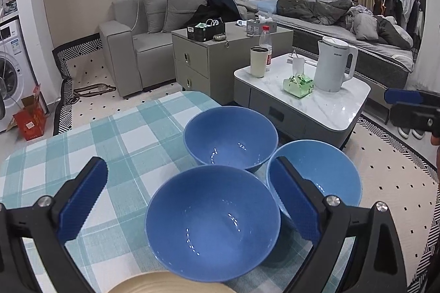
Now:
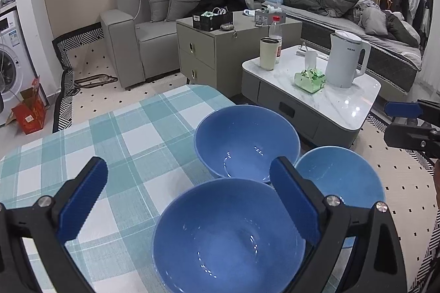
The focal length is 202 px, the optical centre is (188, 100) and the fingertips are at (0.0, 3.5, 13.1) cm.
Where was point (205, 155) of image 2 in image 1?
[194, 150]
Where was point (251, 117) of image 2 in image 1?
[236, 117]
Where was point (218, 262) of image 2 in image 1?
[204, 243]
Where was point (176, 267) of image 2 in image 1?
[166, 245]
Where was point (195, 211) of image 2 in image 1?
[182, 195]
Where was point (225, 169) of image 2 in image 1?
[212, 162]
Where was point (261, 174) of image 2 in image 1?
[244, 165]
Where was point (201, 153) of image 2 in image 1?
[191, 148]
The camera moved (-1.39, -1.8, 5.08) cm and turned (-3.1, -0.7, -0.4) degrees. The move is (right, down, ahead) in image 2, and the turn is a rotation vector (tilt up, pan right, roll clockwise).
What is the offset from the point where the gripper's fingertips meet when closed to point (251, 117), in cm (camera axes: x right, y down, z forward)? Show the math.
Same point in image 1: (236, 117)
Lens distortion: too large to triangulate
Estimated depth ≈ 36.3 cm
Right of the camera ≈ 11.8 cm
Down from the camera ≈ 3.2 cm
Offset = (right, down, depth) - fingertips = (11.8, 3.2, 36.3) - (0.0, 3.5, 13.1) = (11.8, -0.3, 23.2) cm
Between the fingers? no
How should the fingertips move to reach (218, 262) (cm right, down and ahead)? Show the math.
Same point in image 1: (204, 243)
Lens distortion: too large to triangulate
Estimated depth ≈ 20.5 cm
Right of the camera ≈ 4.0 cm
Down from the camera ≈ 21.9 cm
Offset = (right, down, depth) - fingertips = (4.0, 21.9, 20.5) - (0.0, 3.5, 13.1) = (4.0, 18.4, 7.4) cm
Between the fingers? no
